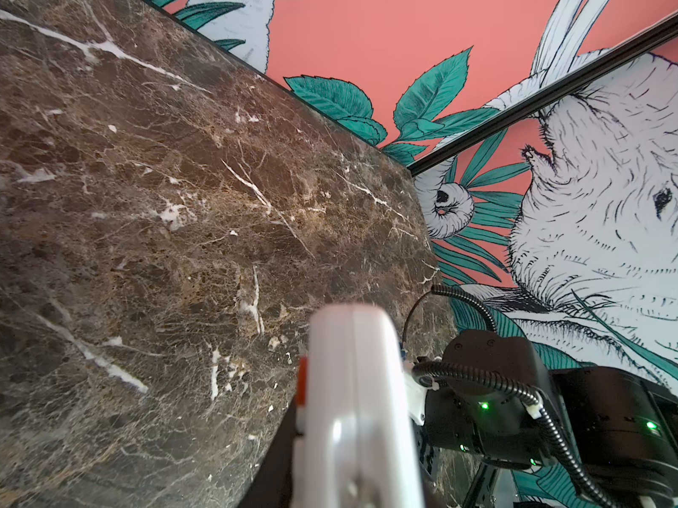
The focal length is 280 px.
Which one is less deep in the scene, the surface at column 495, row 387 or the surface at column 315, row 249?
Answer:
surface at column 495, row 387
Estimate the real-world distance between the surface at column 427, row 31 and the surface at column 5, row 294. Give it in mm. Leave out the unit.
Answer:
623
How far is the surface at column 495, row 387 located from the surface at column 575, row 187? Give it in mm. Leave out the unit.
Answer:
712
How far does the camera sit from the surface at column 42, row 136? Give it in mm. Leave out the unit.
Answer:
209
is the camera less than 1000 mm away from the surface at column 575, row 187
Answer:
Yes
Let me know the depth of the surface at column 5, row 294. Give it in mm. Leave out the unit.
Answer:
175
